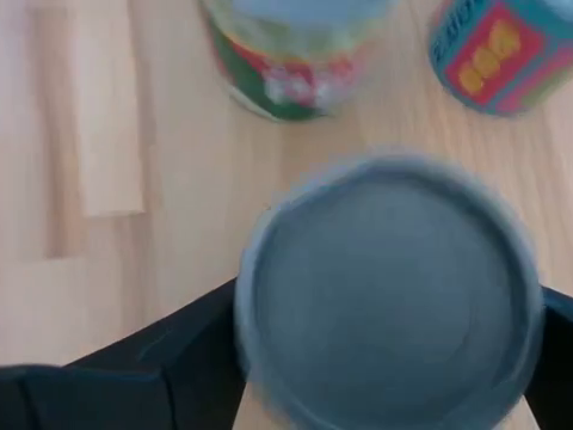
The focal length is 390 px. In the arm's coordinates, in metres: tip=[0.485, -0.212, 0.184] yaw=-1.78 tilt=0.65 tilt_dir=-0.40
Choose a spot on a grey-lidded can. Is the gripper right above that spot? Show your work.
Grey-lidded can: pixel (389, 293)
Going straight down, the gripper lands at: (382, 282)
Gap right in the picture ≈ -0.003 m
Gap up in the picture ≈ -0.005 m
Picture right, in the arm's axes = (cos(yaw), sin(yaw)) = (cos(-1.78), sin(-1.78)) = (-0.208, -0.978)
Picture up, in the arm's axes = (-sin(yaw), cos(yaw)) = (0.978, -0.208)
Move = gap right * picture right + gap up * picture up = -0.003 * (-0.208, -0.978) + (-0.005) * (0.978, -0.208) = (-0.004, 0.004) m
New position = tip + move = (0.485, -0.212) + (-0.004, 0.004) = (0.481, -0.208) m
Distance to move = sqrt((-0.004)^2 + 0.004^2) = 0.006 m
Lined up (within 0.02 m)? 0.006 < 0.02, so yes
